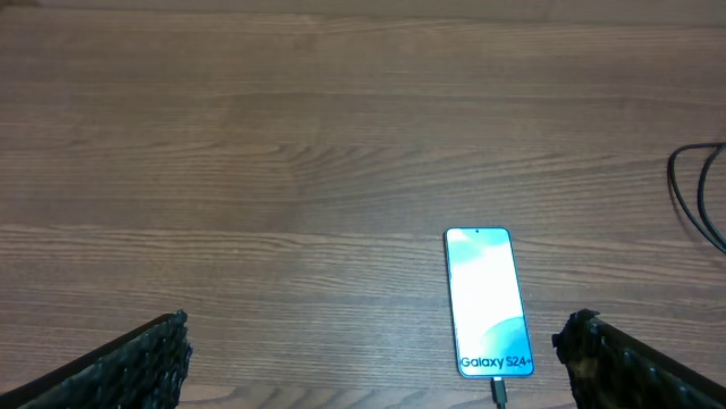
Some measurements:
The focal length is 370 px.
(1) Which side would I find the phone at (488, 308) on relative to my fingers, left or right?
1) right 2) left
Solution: 1
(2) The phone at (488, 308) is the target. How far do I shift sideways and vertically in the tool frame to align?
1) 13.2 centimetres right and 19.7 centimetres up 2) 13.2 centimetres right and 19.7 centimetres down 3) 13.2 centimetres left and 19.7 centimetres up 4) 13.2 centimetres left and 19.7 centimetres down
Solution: 2
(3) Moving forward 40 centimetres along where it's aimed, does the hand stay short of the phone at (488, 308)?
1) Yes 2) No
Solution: 2
